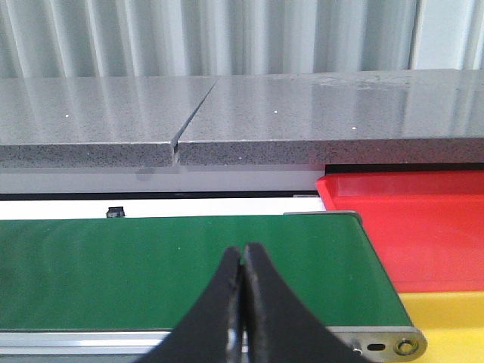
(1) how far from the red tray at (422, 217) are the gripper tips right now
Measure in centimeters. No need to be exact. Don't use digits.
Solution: Forty-three centimetres.
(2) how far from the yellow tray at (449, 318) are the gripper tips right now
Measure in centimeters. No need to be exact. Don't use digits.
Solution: Twenty-eight centimetres.
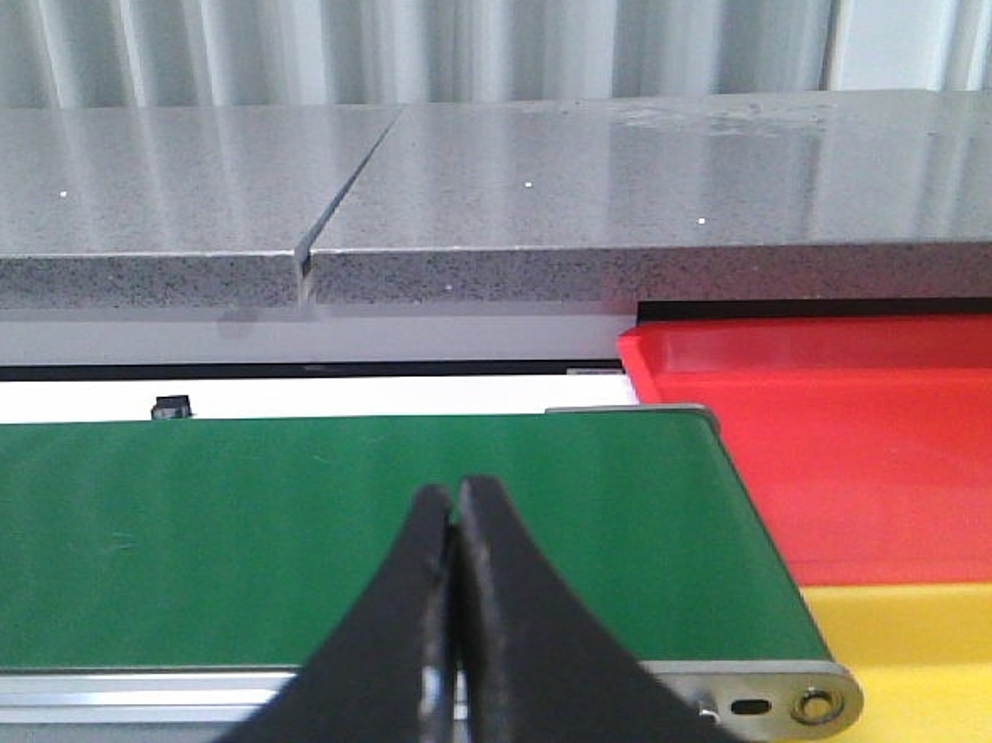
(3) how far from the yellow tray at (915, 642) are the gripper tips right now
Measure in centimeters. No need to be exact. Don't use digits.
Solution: Twenty-eight centimetres.
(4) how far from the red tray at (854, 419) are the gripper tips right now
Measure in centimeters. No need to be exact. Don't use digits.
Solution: Forty-three centimetres.
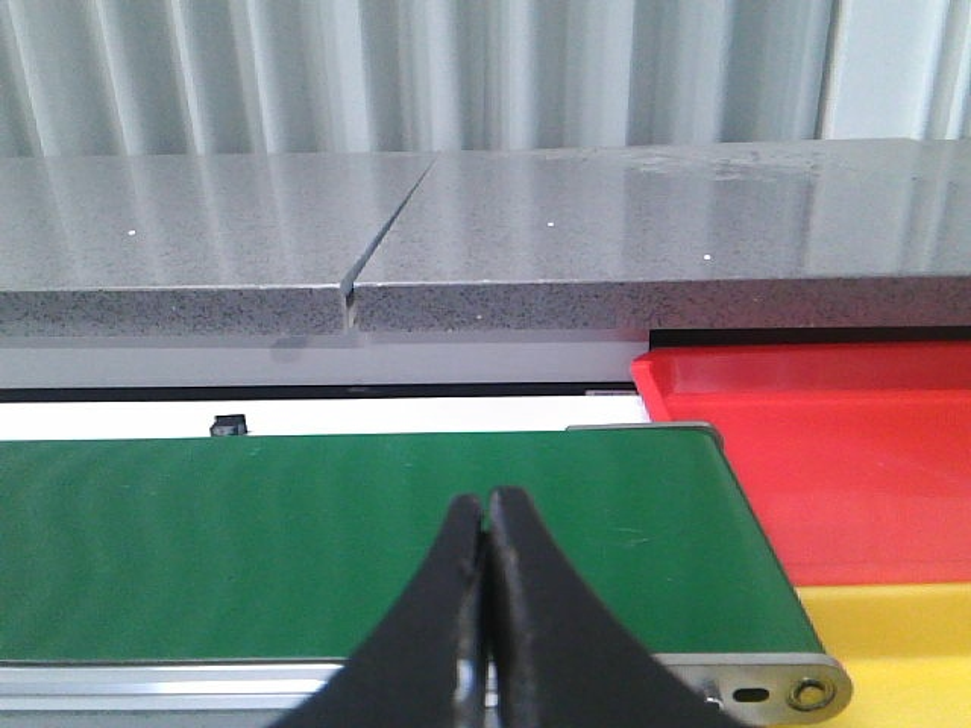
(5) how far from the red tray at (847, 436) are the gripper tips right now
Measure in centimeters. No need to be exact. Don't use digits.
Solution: Forty-three centimetres.
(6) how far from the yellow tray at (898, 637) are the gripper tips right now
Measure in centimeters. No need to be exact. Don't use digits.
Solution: Twenty-eight centimetres.
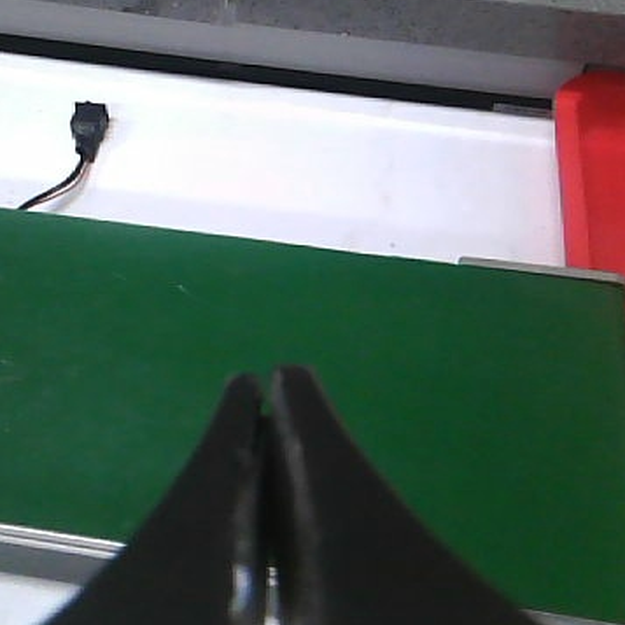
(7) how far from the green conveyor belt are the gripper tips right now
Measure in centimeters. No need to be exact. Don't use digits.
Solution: Twenty-nine centimetres.
